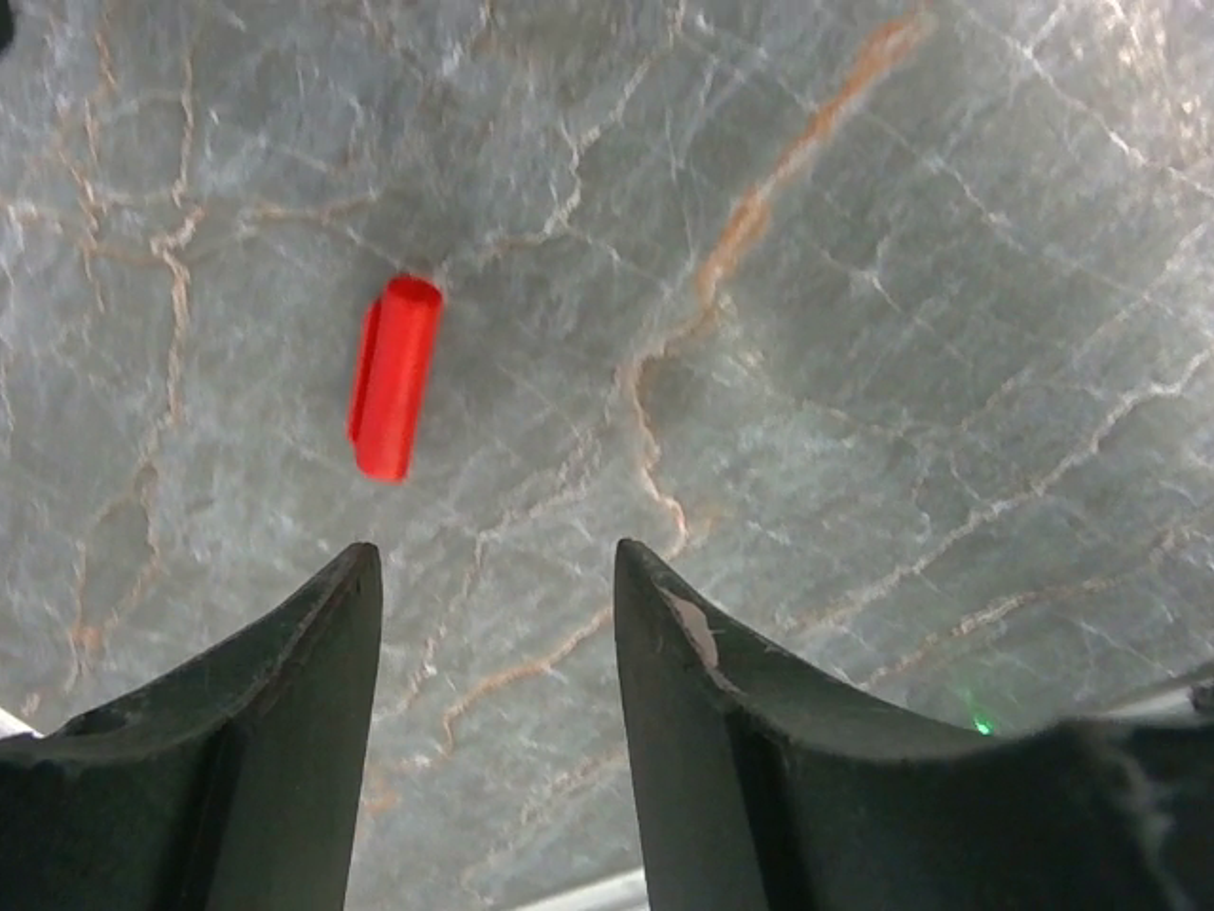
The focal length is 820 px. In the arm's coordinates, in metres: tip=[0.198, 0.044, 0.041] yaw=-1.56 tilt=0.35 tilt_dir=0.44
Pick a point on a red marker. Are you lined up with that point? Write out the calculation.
Red marker: pixel (401, 321)
Spot straight below the gripper: (519, 461)
Error right in the image ≈ -0.022 m
Error up in the image ≈ 0.035 m
Image right, in the arm's axes = (cos(yaw), sin(yaw)) = (cos(-1.56), sin(-1.56)) = (0.011, -1.000)
Image up, in the arm's axes = (-sin(yaw), cos(yaw)) = (1.000, 0.011)
Move = error right · image right + error up · image up = -0.022 · (0.011, -1.000) + 0.035 · (1.000, 0.011) = (0.035, 0.022) m
Goal = tip + move = (0.198, 0.044) + (0.035, 0.022) = (0.233, 0.066) m
Distance to move = √(0.035² + 0.022²) = 0.041 m
Lined up (within 0.02 m)? 0.041 ≥ 0.02, so no
